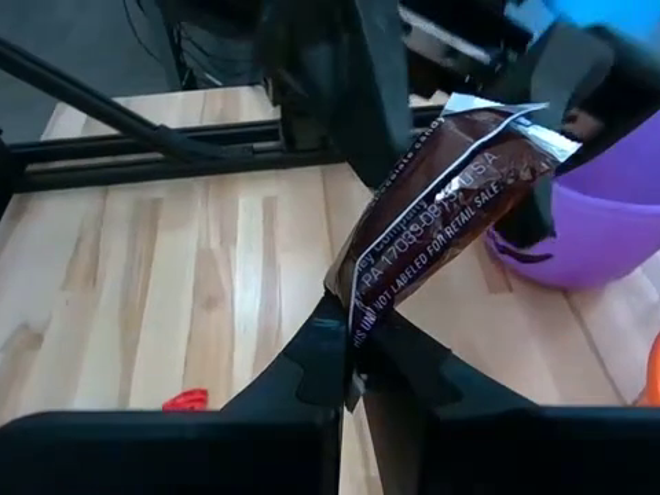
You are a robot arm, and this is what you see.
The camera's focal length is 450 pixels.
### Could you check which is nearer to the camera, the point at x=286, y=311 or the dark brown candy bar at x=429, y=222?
The dark brown candy bar at x=429, y=222.

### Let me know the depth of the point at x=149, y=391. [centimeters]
37.3 cm.

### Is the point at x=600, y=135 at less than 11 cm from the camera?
No.

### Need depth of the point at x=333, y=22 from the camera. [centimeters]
13.3 cm.

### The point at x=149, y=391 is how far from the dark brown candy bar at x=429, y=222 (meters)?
0.356 m.

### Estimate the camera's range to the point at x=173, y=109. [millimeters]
627 mm.

